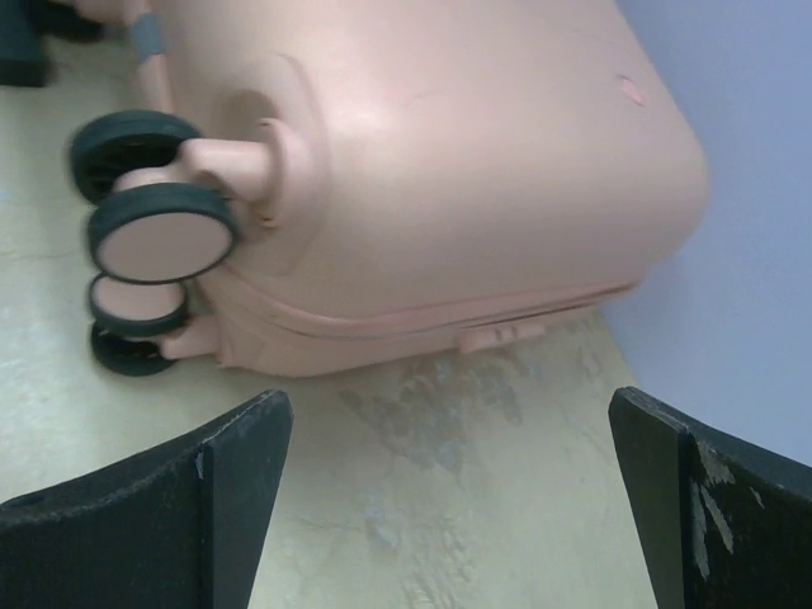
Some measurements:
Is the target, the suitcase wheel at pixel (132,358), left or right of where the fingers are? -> Left
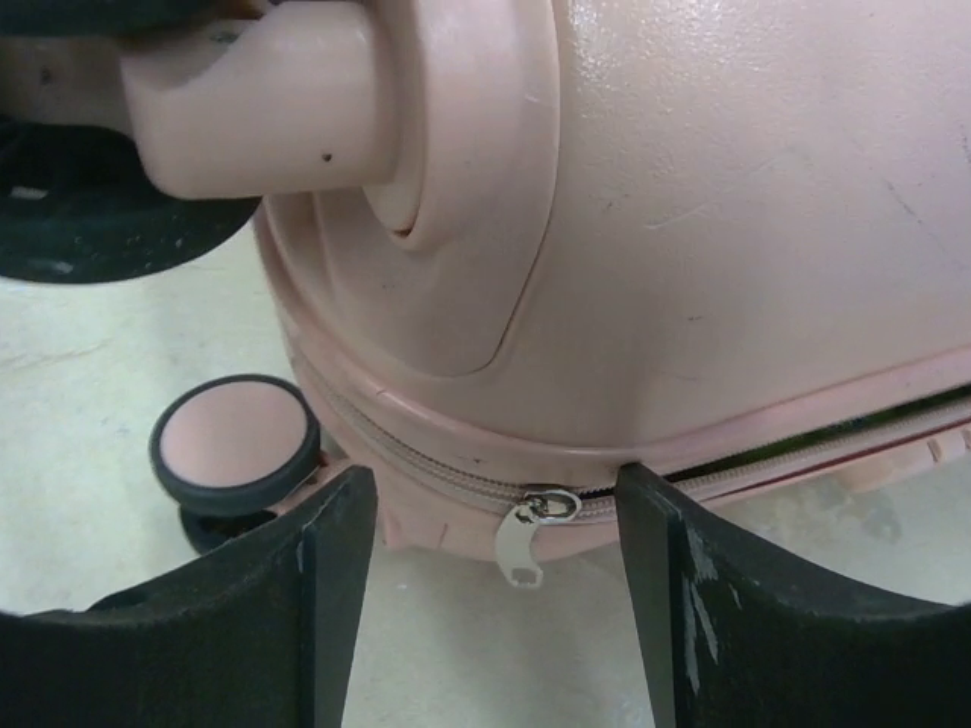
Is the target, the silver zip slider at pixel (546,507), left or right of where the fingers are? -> Right
